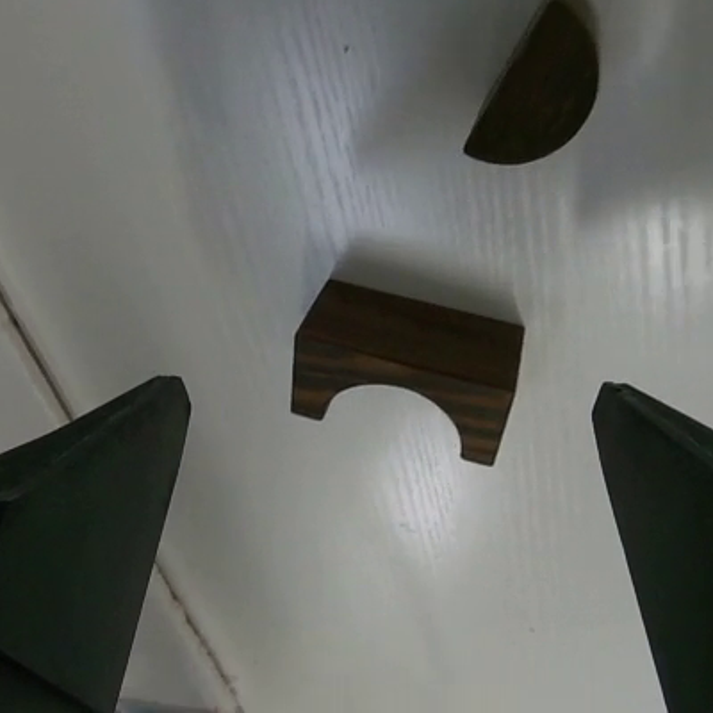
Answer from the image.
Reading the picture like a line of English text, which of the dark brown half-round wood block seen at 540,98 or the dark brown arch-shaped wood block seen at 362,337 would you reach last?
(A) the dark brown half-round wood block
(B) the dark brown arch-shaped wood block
(A) the dark brown half-round wood block
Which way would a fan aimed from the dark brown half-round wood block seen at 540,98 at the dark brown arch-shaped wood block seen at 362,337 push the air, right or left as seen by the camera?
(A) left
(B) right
(A) left
